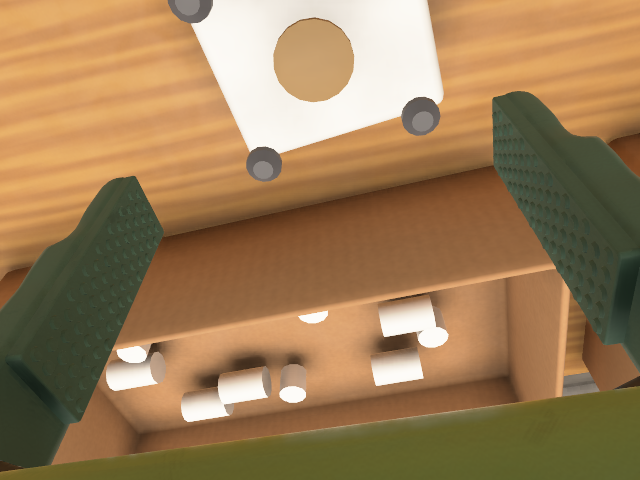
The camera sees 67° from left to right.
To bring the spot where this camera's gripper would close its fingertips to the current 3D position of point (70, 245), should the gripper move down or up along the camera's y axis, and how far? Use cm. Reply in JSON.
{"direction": "down", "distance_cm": 2.2}

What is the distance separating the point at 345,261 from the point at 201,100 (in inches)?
6.41

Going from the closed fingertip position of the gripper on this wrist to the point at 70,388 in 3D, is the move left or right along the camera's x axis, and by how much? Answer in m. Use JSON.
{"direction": "left", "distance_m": 0.050}

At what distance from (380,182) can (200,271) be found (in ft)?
0.541

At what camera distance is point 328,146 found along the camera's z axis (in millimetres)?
388

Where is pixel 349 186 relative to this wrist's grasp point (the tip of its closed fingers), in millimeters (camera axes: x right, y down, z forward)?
(27, -25, 266)

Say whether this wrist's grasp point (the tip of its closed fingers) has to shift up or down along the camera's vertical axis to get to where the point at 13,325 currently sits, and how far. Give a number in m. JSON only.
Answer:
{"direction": "down", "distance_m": 0.038}

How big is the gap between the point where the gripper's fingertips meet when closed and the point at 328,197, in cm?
27.3

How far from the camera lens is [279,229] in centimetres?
39.9

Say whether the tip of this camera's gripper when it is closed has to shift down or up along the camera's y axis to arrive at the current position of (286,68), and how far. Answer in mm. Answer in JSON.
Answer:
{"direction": "up", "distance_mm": 55}

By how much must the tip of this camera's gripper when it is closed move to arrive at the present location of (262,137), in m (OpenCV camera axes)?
(-0.032, -0.040, 0.142)

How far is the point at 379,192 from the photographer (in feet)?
1.330

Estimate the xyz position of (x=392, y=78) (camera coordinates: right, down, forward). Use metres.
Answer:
(0.040, -0.089, 0.266)

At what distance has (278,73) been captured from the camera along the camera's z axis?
0.709 feet

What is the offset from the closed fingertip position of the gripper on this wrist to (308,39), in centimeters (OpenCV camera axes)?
(-0.3, -6.5, 6.1)

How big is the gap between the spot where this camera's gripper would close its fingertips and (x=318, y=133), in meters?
0.147

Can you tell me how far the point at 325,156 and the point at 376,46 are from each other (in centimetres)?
14.4

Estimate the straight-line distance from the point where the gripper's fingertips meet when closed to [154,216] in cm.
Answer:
5.3

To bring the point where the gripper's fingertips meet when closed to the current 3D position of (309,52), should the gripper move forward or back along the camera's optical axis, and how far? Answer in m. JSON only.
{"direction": "forward", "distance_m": 0.064}

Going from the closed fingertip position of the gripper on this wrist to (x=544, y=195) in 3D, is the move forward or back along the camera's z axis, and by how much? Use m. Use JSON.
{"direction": "back", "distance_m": 0.042}
